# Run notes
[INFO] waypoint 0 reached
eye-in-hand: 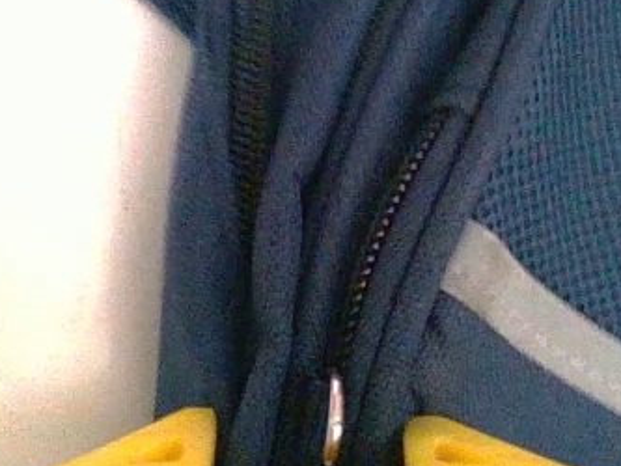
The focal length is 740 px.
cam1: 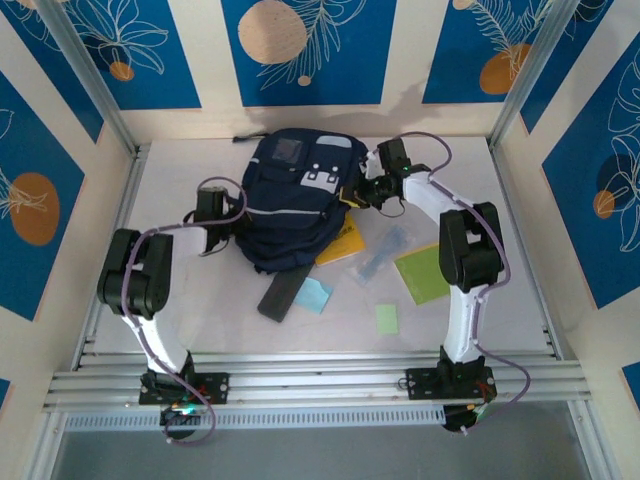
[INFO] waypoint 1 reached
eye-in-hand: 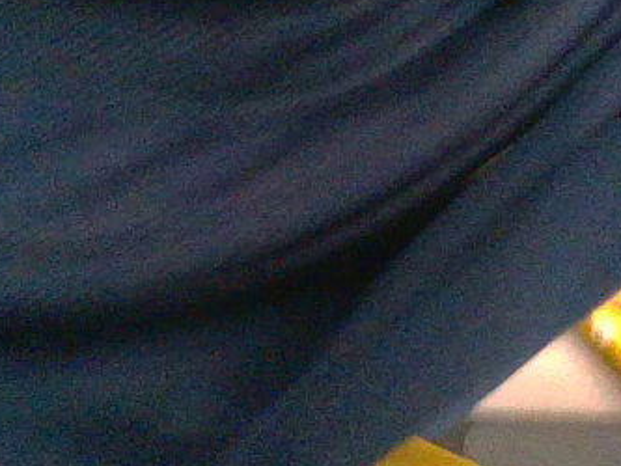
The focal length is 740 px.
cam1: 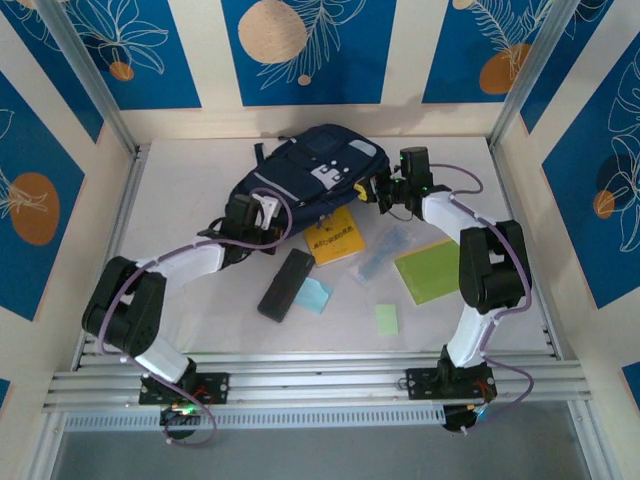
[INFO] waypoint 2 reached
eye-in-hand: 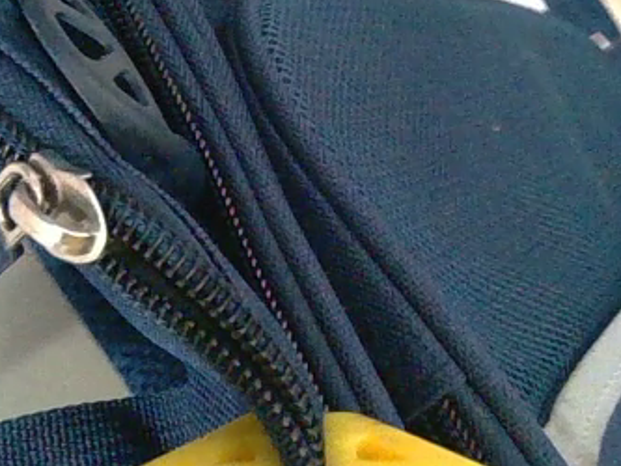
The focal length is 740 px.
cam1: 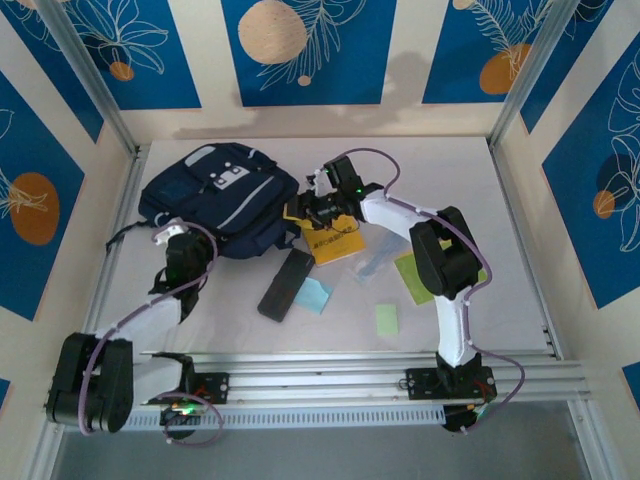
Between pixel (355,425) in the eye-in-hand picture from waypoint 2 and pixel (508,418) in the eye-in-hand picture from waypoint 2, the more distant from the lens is pixel (508,418) in the eye-in-hand picture from waypoint 2.
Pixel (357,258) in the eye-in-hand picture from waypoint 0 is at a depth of 93 millimetres.
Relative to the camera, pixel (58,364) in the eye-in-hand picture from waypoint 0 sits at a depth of 106 millimetres.
